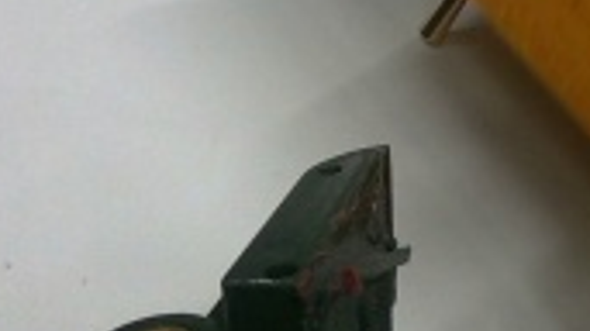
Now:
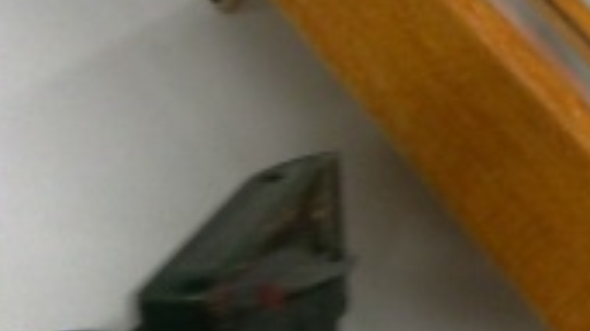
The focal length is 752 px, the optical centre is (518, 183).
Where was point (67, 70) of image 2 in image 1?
[324, 92]
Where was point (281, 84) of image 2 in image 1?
[482, 101]
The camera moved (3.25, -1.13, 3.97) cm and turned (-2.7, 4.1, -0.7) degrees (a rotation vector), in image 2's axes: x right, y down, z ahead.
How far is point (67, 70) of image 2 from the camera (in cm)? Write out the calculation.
Same point in image 1: (324, 92)
Lens distortion: small
Corrected for the turn = (324, 92) rotated by (2.7, -4.1, 0.7) degrees = (265, 51)
Disparity in x = 265 − 67 = 198 px
Pixels from centre = 265 − 518 = -253 px
Depth = (focal length × move right − pixels from centre × move ahead) / disparity = (752 × 3.25 − (-253) × 3.97) / 198 = (2444 − (-1004.41)) / 198 = 3448.41 / 198 = 17.4 cm
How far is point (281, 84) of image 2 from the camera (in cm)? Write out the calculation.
Same point in image 1: (482, 101)
Lens distortion: small
Corrected for the turn = (482, 101) rotated by (2.7, -4.1, 0.7) degrees = (429, 64)
Disparity in x = 429 − 281 = 148 px
Pixels from centre = 429 − 518 = -89 px
Depth = (focal length × move right − pixels from centre × move ahead) / disparity = (752 × 3.25 − (-89) × 3.97) / 148 = (2444 − (-353.33)) / 148 = 2797.33 / 148 = 18.9 cm
